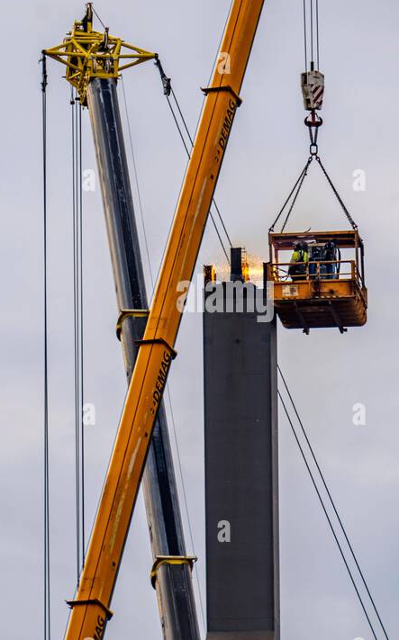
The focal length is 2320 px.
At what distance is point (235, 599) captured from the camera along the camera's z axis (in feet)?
176

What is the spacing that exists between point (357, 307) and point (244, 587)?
7.35 m

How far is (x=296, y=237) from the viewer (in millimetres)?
55935

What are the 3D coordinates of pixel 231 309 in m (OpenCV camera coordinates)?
(0.77, -0.26, 54.94)

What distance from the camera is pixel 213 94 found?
2306 inches

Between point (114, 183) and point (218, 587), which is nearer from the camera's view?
point (218, 587)

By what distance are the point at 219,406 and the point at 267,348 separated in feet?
5.86

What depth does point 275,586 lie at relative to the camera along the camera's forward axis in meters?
54.0

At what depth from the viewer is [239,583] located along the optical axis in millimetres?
53536

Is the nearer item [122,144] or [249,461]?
[249,461]

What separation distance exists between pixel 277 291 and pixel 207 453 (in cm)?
435

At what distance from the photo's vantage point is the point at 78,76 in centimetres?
6585

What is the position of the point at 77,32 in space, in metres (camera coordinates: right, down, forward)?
(-3.48, -8.15, 65.99)

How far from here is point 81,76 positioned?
65.9 m

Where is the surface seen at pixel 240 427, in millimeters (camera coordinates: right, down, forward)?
(969, 2507, 54285)

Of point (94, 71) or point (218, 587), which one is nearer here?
point (218, 587)

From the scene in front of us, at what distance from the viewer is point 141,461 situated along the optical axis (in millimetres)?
53117

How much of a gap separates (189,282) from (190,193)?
7.36 feet

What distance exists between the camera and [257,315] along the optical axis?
54.8 metres

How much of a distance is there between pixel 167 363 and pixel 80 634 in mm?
7157

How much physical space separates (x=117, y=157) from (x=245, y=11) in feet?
22.2
